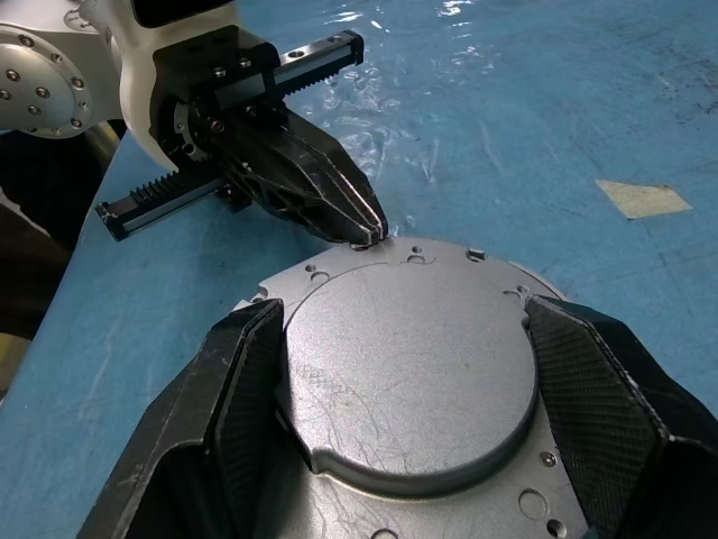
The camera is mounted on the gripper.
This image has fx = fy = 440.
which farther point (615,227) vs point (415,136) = point (415,136)
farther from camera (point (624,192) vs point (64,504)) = point (624,192)
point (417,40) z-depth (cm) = 35.4
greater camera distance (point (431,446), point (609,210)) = point (609,210)
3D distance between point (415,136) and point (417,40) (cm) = 14.4
